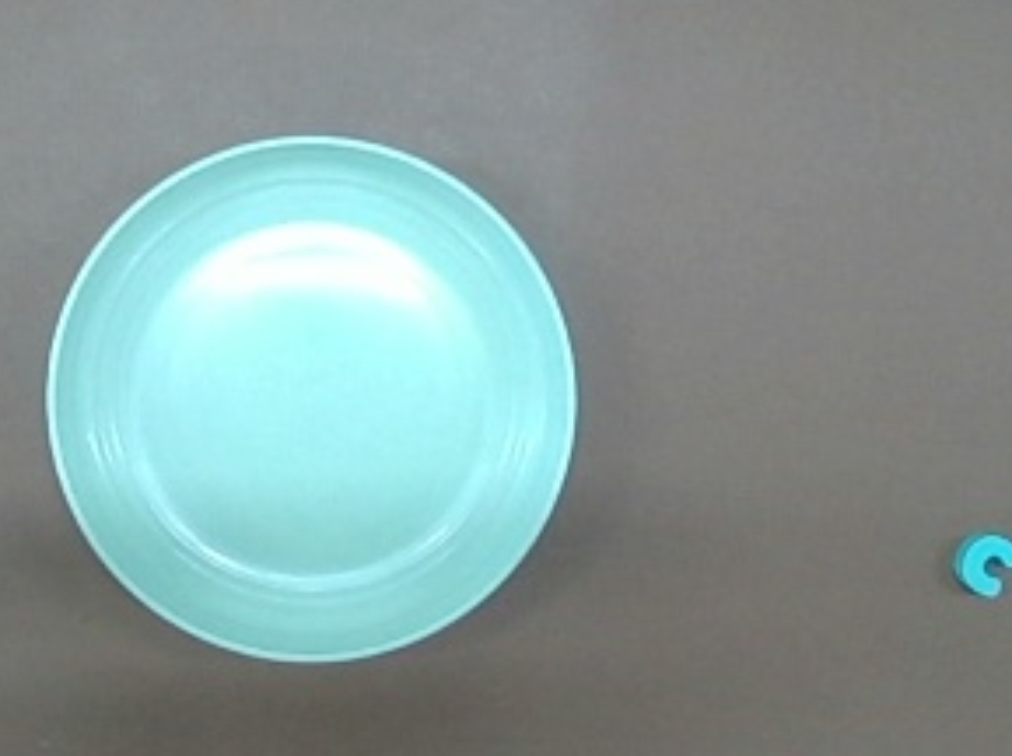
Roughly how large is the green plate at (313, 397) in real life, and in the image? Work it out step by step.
Real span ≈ 19.8 cm
Edge pixels: (47, 400), (576, 400)
Span in pixels = 576 - 47 = 529 px
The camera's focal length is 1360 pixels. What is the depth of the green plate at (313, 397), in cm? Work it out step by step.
Distance = focal length * real span / span in pixels = 1360 * 19.8 / 529 = 50.9 cm
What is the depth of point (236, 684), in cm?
53.9
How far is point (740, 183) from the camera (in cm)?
53.8
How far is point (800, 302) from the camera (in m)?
0.543
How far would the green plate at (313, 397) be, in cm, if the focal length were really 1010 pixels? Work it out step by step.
Distance = focal length * real span / span in pixels = 1010 * 19.8 / 529 = 37.8 cm
